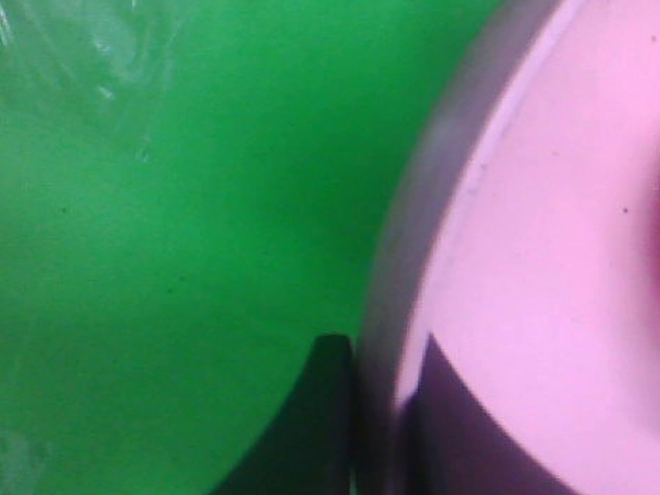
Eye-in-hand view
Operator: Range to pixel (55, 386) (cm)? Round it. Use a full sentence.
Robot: From the viewpoint of this photo, pixel (55, 386) is 21 cm away.
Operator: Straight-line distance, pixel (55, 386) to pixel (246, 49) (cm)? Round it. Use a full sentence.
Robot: The direct distance between pixel (55, 386) and pixel (246, 49) works out to 11 cm.
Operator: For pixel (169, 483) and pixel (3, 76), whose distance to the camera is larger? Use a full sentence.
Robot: Looking at pixel (169, 483) and pixel (3, 76), the one further back is pixel (169, 483).
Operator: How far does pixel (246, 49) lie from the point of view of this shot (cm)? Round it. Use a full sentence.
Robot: The picture puts pixel (246, 49) at a depth of 20 cm.
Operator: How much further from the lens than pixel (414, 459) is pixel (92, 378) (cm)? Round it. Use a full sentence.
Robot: Pixel (92, 378) is more remote from the camera than pixel (414, 459) by 13 cm.
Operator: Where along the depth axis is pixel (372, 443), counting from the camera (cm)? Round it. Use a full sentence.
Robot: From where the picture was taken, pixel (372, 443) is about 10 cm away.
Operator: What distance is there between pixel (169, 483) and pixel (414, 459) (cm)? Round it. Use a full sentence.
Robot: The distance of pixel (169, 483) from pixel (414, 459) is about 18 cm.
